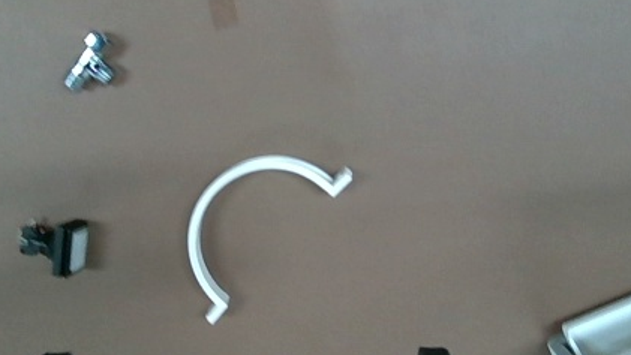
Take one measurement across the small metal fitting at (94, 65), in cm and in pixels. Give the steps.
Physical size ~ 3.4 cm
Edge pixels: (80, 58), (113, 75)
Size in the image = sqrt((113 - 80)**2 + (75 - 58)**2) = 37 px
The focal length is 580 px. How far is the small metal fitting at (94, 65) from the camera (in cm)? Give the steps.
Depth = focal length * physical size / size in the image = 580 * 3.4 / 37 = 53.3 cm
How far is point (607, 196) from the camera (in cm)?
55.7
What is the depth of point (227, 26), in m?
0.542
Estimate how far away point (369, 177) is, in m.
0.558
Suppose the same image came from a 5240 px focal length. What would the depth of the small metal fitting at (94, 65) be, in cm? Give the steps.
Depth = focal length * physical size / size in the image = 5240 * 3.4 / 37 = 481.5 cm
